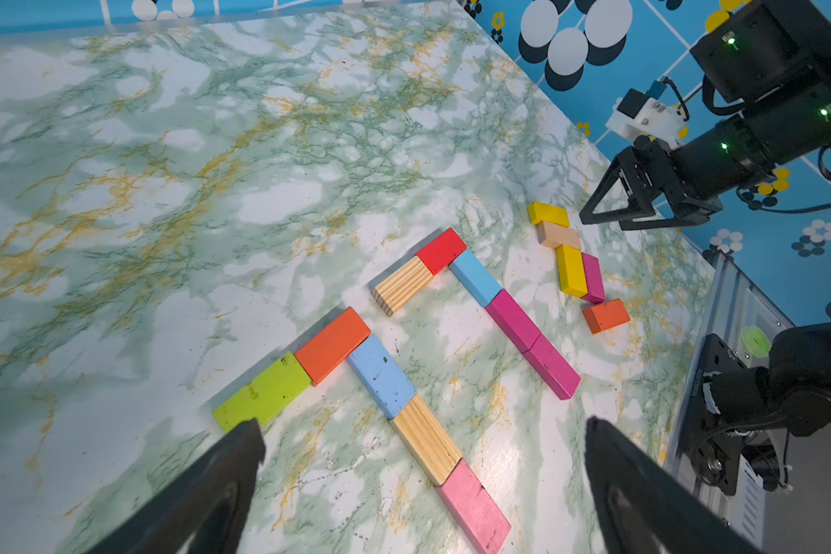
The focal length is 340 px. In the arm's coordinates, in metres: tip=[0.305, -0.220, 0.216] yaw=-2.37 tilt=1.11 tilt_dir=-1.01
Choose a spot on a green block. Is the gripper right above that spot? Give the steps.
Green block: pixel (260, 392)
Where the gripper would land: (313, 470)
Offset right in the picture ≈ -0.047 m
Offset up in the picture ≈ 0.045 m
Picture right, in the arm's axes = (cos(yaw), sin(yaw)) = (cos(-2.37), sin(-2.37)) = (-0.717, -0.697)
Picture up, in the arm's axes = (-sin(yaw), cos(yaw)) = (0.697, -0.717)
Move = offset right · picture right + offset up · picture up = -0.047 · (-0.717, -0.697) + 0.045 · (0.697, -0.717) = (0.065, 0.000) m
Goal = tip + move = (0.305, -0.220) + (0.065, 0.000) = (0.370, -0.220) m
Length of the move = √(0.065² + 0.000²) = 0.065 m
Lined up (within 0.02 m)? 0.065 ≥ 0.02, so no
